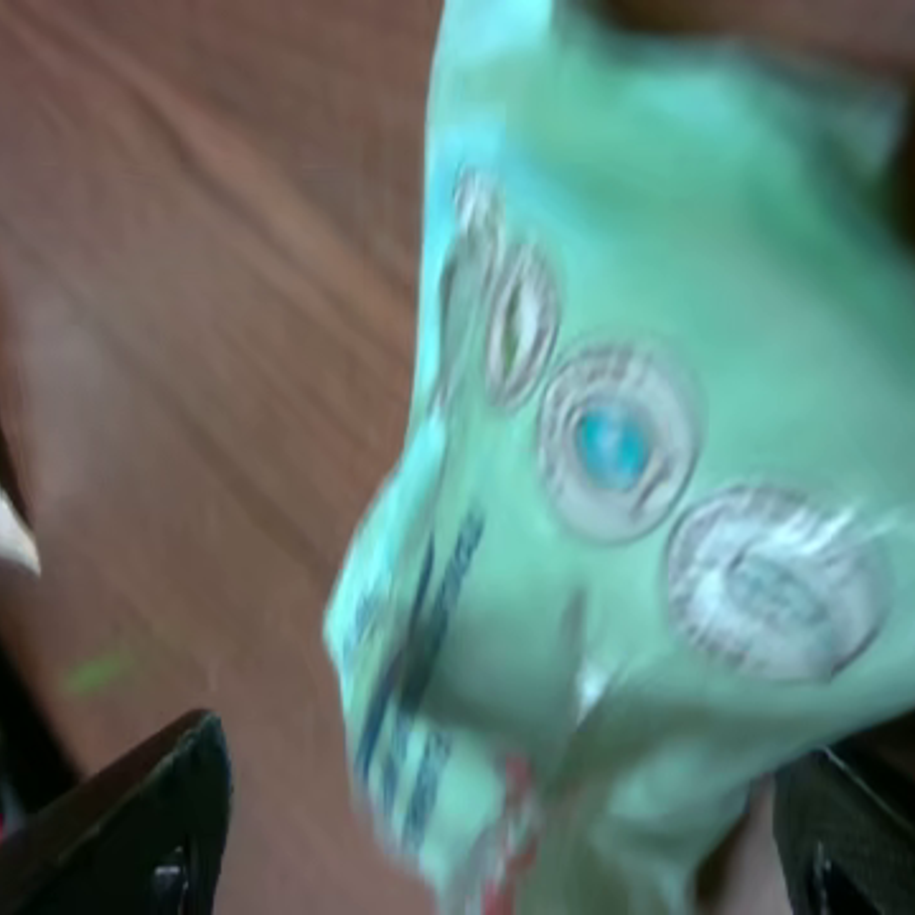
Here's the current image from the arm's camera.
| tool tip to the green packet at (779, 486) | 4.6 cm |
